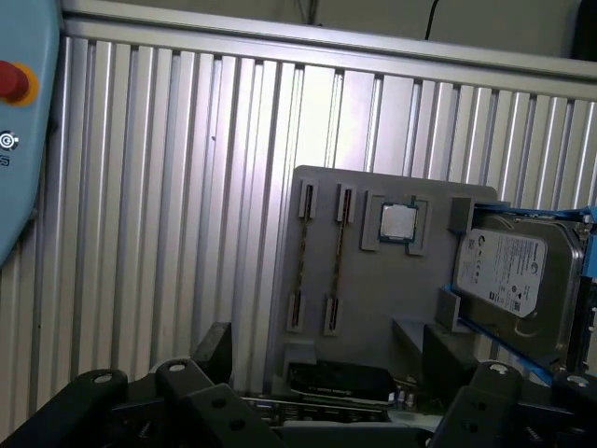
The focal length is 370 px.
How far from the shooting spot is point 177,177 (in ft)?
1.178

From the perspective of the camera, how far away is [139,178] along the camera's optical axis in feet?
1.173

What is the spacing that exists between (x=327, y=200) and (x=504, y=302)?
0.173m

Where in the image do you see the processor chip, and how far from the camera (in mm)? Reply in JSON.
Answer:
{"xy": [398, 223], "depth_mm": 351}

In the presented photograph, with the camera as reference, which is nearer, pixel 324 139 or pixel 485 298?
pixel 485 298

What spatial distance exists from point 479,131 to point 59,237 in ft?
1.412

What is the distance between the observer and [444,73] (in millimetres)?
358

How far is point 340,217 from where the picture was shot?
1.135ft

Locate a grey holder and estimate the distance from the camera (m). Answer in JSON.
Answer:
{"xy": [373, 281], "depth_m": 0.366}

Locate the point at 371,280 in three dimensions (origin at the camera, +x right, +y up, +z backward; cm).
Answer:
(7.2, -5.2, -36.6)

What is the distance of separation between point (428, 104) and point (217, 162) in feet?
0.704

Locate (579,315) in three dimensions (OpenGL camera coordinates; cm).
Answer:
(17.3, -5.3, -22.5)

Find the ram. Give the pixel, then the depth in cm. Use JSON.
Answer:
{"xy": [338, 257], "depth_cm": 35.8}

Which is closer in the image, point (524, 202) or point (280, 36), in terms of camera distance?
point (280, 36)

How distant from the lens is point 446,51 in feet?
1.160

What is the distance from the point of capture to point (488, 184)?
0.370 metres

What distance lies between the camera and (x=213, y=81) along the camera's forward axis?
13.90 inches

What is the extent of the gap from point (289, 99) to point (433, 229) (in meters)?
0.189

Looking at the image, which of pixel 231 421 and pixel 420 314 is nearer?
pixel 231 421

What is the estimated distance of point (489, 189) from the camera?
366mm
